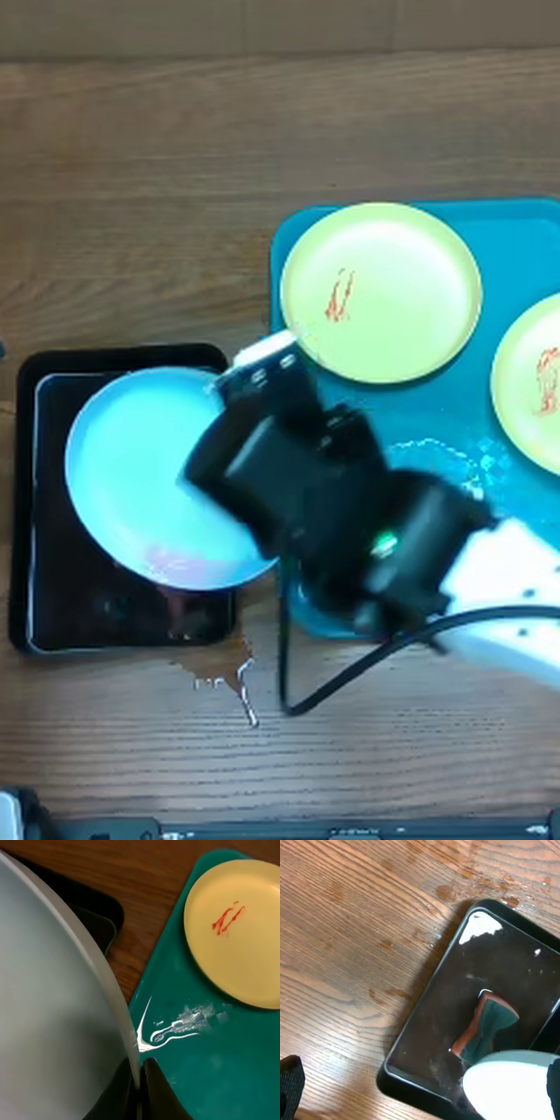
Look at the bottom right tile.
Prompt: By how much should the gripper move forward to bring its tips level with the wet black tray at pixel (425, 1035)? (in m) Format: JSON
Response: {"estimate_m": 0.204}

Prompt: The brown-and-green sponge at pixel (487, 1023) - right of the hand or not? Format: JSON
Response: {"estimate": true}

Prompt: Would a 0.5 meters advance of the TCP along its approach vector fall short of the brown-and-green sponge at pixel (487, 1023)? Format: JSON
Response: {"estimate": false}

